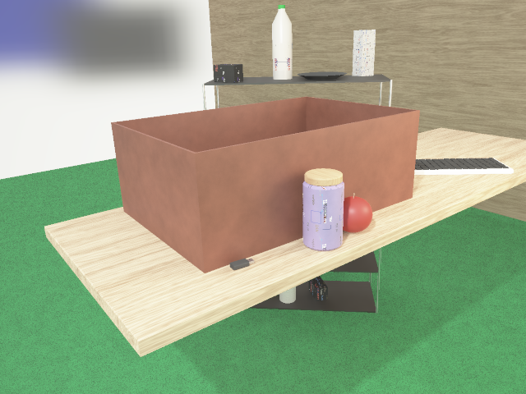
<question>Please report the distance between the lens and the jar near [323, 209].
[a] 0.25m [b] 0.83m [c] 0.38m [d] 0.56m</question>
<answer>[b] 0.83m</answer>
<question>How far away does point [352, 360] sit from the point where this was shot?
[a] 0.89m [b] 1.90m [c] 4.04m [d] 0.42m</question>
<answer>[b] 1.90m</answer>
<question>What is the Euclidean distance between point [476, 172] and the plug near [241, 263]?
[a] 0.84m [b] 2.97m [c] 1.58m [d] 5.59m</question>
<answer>[a] 0.84m</answer>
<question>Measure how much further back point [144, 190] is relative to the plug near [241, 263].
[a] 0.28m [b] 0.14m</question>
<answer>[b] 0.14m</answer>
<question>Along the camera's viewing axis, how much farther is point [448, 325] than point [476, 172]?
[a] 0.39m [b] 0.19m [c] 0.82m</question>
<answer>[c] 0.82m</answer>
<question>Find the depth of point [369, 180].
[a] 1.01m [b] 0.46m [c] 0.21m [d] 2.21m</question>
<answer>[a] 1.01m</answer>
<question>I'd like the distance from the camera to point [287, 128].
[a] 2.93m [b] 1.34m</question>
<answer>[b] 1.34m</answer>
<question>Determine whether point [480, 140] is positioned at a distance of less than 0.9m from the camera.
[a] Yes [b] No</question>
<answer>[b] No</answer>
